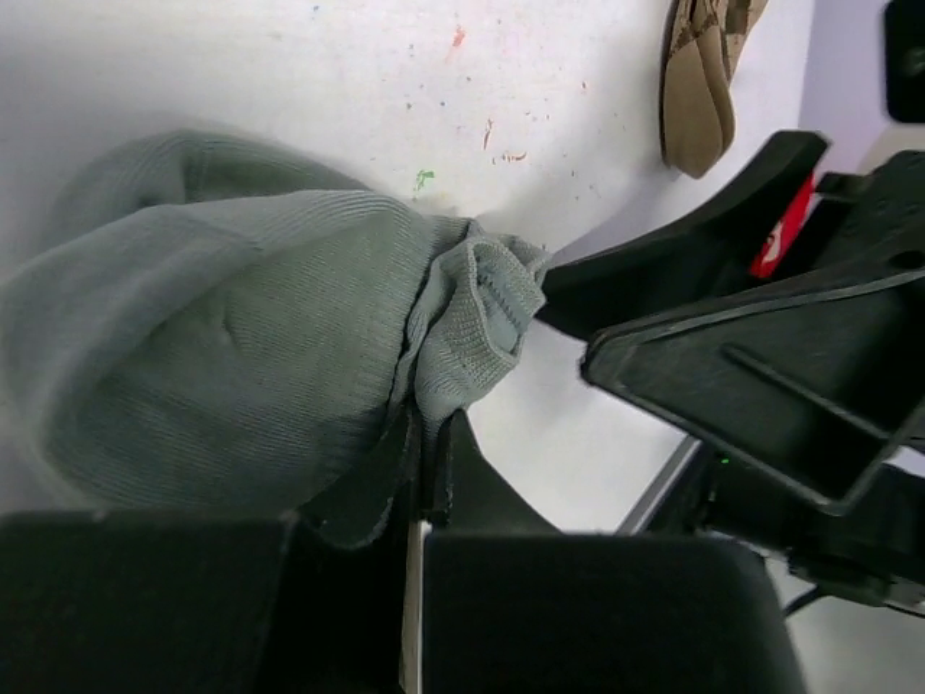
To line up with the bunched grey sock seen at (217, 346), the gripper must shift left.
